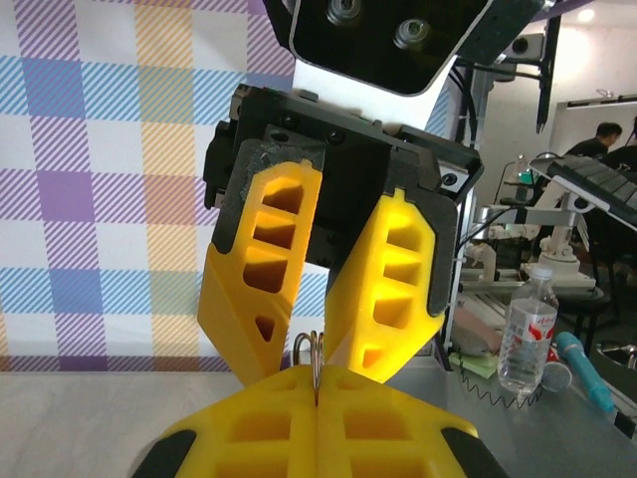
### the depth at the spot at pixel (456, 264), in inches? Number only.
28.6

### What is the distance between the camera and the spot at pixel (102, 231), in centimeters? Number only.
69.4

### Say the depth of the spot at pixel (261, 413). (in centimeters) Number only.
7.2

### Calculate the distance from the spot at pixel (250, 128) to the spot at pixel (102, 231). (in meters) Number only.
0.663

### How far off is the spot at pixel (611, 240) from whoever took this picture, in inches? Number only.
122.0

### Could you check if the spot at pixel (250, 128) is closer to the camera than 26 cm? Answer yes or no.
Yes

